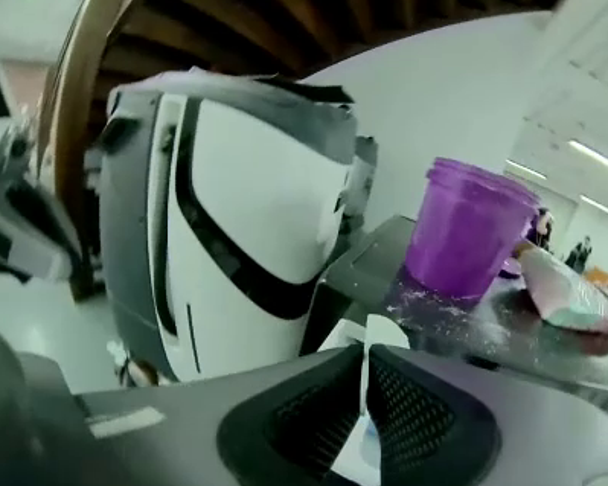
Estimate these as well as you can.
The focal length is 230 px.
Judging by eye, point (163, 169) is 0.459 metres from the camera.
Point (503, 37) has a depth from the camera of 0.794 metres.
Point (201, 211) has a depth from the camera of 0.462 metres.
Point (500, 47) is at a depth of 0.836 metres.
